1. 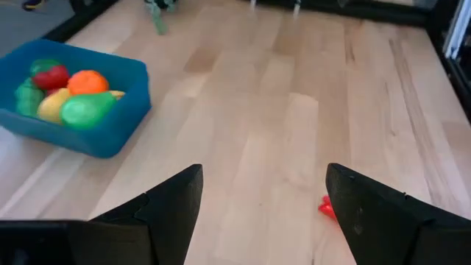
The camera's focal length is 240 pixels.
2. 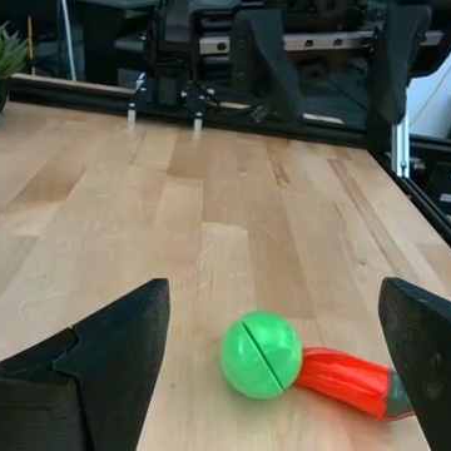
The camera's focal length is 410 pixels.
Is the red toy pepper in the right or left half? Right.
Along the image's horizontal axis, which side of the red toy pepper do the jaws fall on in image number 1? Right.
